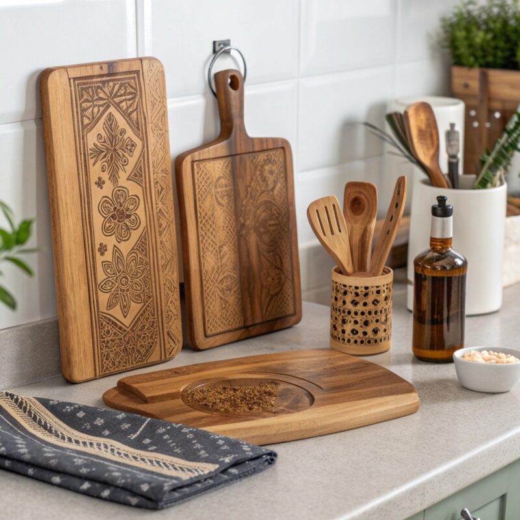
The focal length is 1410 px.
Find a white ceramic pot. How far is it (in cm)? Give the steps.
Position in the image: (467, 236)
Opposite edges: (422, 174), (494, 311)
Size in the image = sqrt((494 - 422)**2 + (311 - 174)**2) = 155 px
Real size ~ 23.1 cm
Depth = focal length * real size / size in the image = 1410 * 23.1 / 155 = 210.1 cm
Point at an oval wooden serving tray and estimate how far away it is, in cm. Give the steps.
Position in the image: (295, 405)
Opposite edges: (103, 398), (417, 395)
Size in the image = sqrt((417 - 103)**2 + (398 - 395)**2) = 314 px
Real size ~ 40.0 cm
Depth = focal length * real size / size in the image = 1410 * 40.0 / 314 = 179.6 cm
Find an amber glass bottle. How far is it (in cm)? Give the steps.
Position in the image: (439, 291)
Opposite edges: (435, 361), (443, 196)
Size in the image = sqrt((443 - 435)**2 + (361 - 196)**2) = 165 px
Real size ~ 22.7 cm
Depth = focal length * real size / size in the image = 1410 * 22.7 / 165 = 194.0 cm
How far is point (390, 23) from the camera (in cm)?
230.0
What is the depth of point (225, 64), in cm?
202.3
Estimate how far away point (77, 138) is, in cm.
182.1
